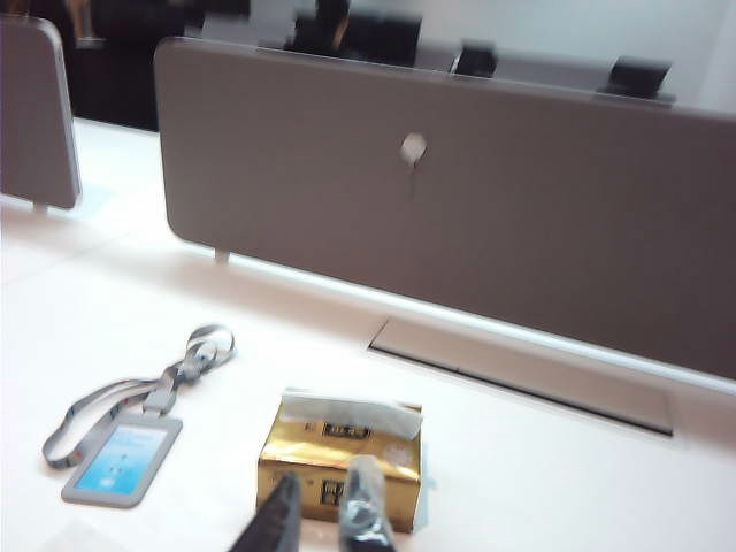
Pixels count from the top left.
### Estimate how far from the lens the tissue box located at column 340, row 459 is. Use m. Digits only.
0.431

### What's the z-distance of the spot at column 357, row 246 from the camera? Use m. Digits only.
0.776

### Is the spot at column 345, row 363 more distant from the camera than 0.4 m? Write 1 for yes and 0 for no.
1

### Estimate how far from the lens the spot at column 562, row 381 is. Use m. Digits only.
0.669

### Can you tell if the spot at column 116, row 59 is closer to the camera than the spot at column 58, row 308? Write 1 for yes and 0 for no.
0

